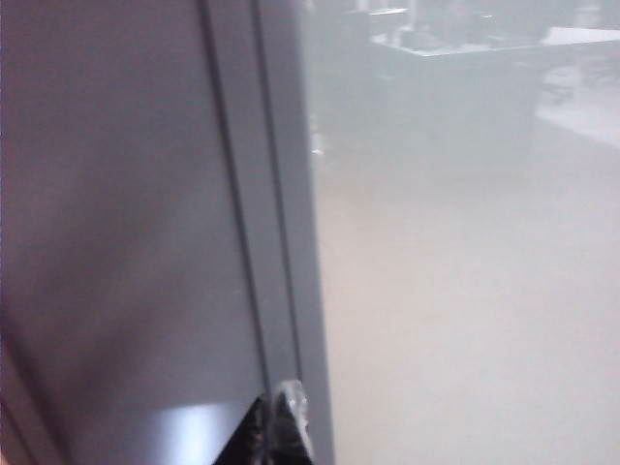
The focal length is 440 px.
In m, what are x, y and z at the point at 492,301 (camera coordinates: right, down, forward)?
(0.162, 0.065, 0.404)

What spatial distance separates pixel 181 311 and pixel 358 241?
15.8 centimetres

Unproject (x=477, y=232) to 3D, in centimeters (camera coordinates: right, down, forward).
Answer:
(13.7, 0.2, 37.4)

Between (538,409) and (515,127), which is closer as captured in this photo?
(515,127)

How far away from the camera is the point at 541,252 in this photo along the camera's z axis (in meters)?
0.383

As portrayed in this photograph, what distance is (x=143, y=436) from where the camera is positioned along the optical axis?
16.68 inches

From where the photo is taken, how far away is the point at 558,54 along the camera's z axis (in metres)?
0.316

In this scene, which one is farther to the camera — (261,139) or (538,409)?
(538,409)

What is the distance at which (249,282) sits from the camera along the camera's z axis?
1.167 ft

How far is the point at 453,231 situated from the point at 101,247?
28.2 cm

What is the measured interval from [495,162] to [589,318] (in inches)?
7.45

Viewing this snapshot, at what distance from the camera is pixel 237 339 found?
38.0 cm

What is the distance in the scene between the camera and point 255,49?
0.928ft

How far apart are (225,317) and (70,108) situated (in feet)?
0.630

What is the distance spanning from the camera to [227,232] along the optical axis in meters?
0.337

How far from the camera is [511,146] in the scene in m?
0.343

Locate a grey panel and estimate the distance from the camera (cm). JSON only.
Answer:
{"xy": [116, 241], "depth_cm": 33.4}
